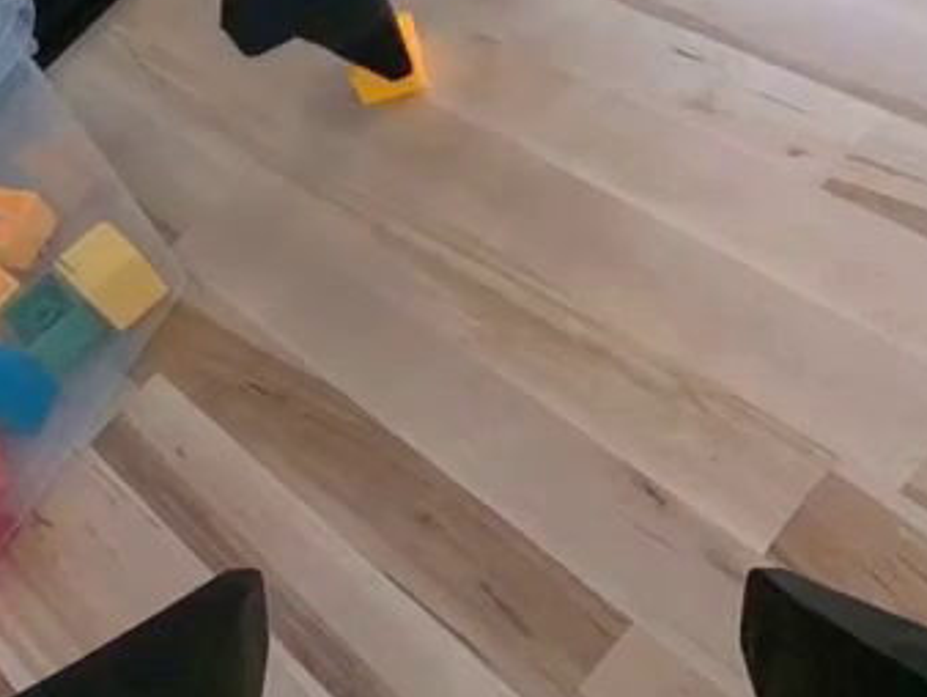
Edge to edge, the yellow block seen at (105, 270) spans 3.0 centimetres.
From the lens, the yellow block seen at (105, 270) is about 36.7 centimetres away.
